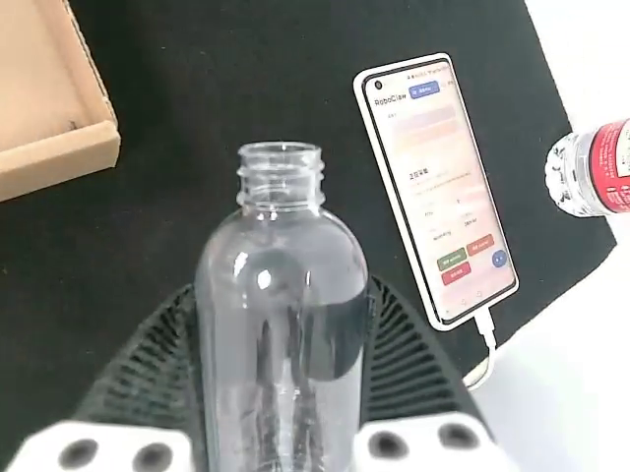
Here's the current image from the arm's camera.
What depth does the camera see pixel <88, 181> at?
a: 33.2 cm
b: 20.4 cm

b

Straight-line distance, pixel <600, 400> to pixel <489, 267>?
a: 5.3 cm
b: 12.2 cm
c: 18.6 cm
d: 8.1 cm

c

Is pixel <169, 84> more remote from the camera than pixel <600, 400>?
a: Yes
b: No

b

Give me the direct distance from pixel <213, 22> to pixel <311, 51>.
a: 2.7 cm
b: 5.5 cm

b

Estimate how far from the lens pixel <311, 51> is.
a: 25.3 cm
b: 46.6 cm

a

Relative to the camera, is pixel <489, 267> nearer than pixel <213, 22>?
a: Yes
b: No

b

